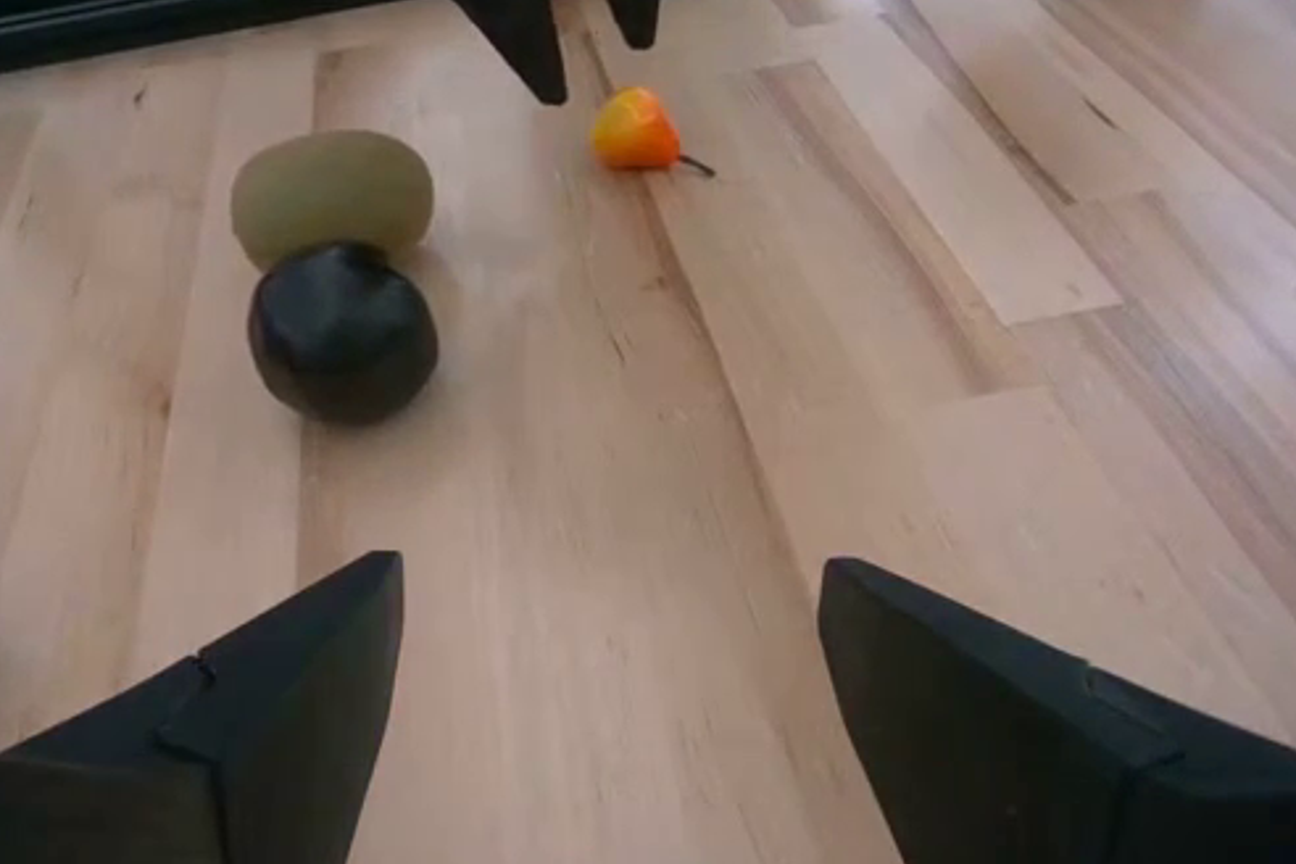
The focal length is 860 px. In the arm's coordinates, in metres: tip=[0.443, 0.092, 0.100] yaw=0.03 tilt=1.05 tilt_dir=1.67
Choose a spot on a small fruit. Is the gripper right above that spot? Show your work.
Small fruit: at (338, 314)
Where the gripper would land: (653, 832)
Error right in the picture ~ -0.079 m
Error up in the picture ~ 0.131 m
Picture right, in the arm's axes = (cos(yaw), sin(yaw)) = (cos(0.03), sin(0.03)) = (1.000, 0.030)
Picture up, in the arm's axes = (-sin(yaw), cos(yaw)) = (-0.030, 1.000)
Move = error right * picture right + error up * picture up = -0.079 * (1.000, 0.030) + 0.131 * (-0.030, 1.000) = (-0.083, 0.129) m
New position = tip + move = (0.443, 0.092) + (-0.083, 0.129) = (0.360, 0.221) m
Distance to move = sqrt((-0.083)**2 + 0.129**2) = 0.153 m
Lined up (within 0.02 m)? 0.153 >= 0.02, so no
